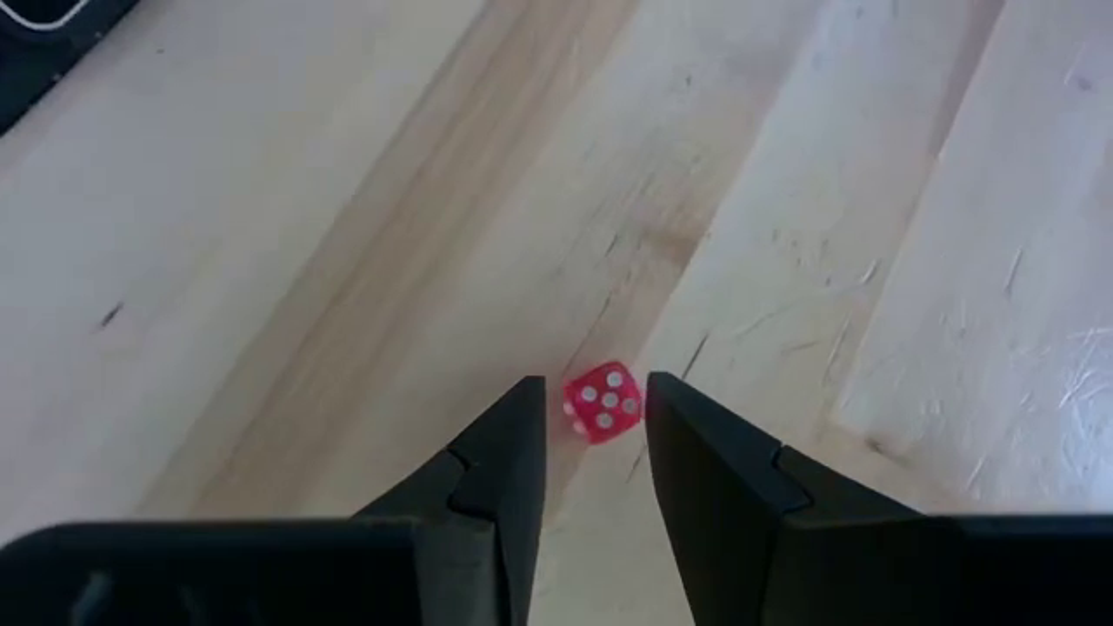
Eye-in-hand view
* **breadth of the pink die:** 0.6 inches
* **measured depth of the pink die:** 4.5 inches
